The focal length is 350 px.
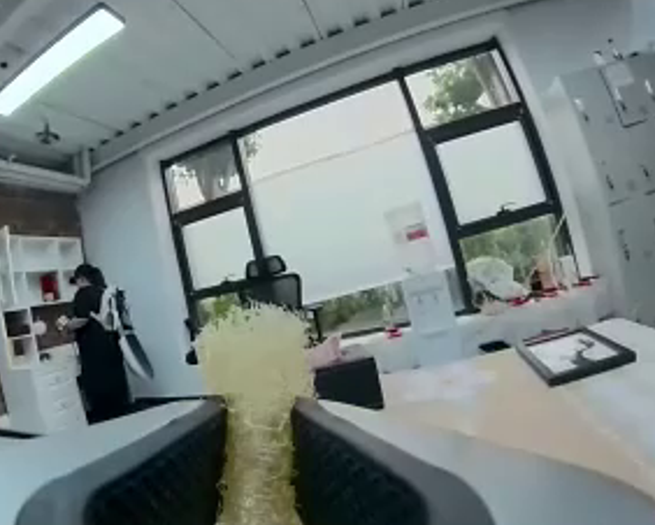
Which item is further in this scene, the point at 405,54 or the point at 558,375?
the point at 405,54

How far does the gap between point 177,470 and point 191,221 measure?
3.78 meters

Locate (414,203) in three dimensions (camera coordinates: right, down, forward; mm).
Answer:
(641, -424, 2554)

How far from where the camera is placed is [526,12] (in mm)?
2531

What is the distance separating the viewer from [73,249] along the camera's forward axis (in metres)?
3.19

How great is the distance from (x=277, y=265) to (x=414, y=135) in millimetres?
1718

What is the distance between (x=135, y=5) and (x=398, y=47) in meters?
2.17

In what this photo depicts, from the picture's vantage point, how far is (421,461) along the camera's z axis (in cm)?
7.2

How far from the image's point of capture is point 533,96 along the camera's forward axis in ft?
8.61

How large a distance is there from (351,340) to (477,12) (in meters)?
3.04

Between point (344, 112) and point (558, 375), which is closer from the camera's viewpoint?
point (558, 375)

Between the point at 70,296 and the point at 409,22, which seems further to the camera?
the point at 70,296

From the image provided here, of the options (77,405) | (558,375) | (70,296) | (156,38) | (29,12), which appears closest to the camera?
(558,375)

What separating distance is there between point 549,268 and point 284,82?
9.223ft

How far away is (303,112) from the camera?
3.31 meters

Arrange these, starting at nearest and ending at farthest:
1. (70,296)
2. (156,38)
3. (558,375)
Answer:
(558,375), (156,38), (70,296)

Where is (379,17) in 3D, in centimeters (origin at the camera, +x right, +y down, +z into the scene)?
(53.2, -211.2, 268.1)

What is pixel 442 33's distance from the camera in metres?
2.71

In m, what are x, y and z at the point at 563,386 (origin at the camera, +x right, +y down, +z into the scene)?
(0.369, 0.193, 0.503)

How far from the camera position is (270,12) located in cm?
226.4

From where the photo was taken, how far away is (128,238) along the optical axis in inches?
132.16

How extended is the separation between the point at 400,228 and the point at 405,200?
2.186 ft

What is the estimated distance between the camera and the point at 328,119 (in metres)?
3.28
